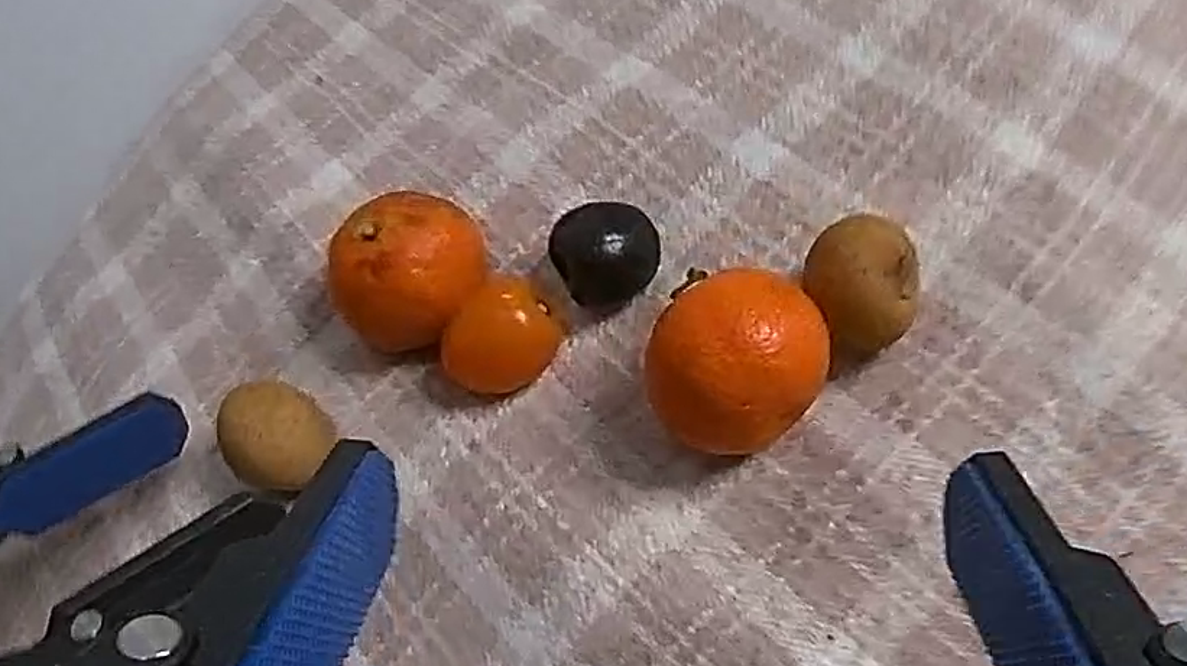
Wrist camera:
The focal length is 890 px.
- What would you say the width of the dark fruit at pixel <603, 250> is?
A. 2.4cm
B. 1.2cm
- A
